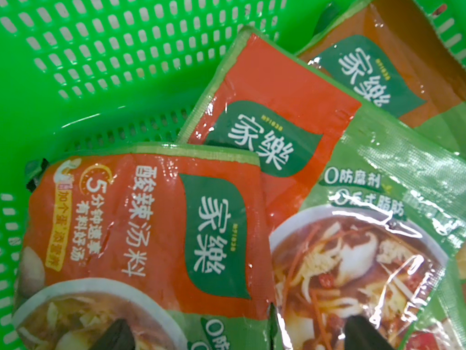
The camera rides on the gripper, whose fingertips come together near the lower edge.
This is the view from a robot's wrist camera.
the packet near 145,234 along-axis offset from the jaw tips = 3.7 centimeters
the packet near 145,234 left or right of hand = Left
